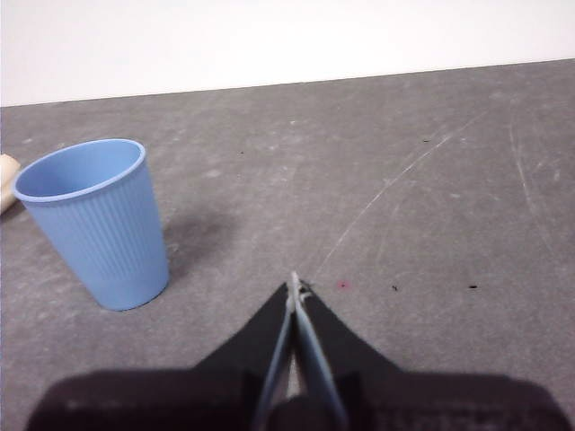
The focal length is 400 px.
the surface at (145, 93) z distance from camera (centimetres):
76.5
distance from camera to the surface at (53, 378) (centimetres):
26.1
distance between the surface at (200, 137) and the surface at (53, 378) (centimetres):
37.6
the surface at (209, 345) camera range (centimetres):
27.0
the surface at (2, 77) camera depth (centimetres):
76.7
